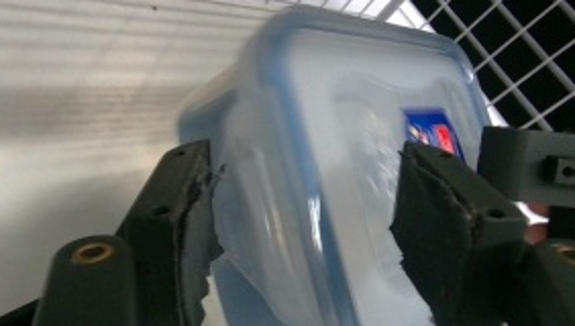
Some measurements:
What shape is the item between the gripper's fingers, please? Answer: Rectangular with rounded corners
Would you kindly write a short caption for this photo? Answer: Robot gripper around a clear plastic container
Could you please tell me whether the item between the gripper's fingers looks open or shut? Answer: Shut
The point at (x=170, y=9) is how far from the camera? Answer: 20.0 centimetres
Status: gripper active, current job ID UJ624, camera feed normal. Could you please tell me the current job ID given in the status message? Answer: UJ624
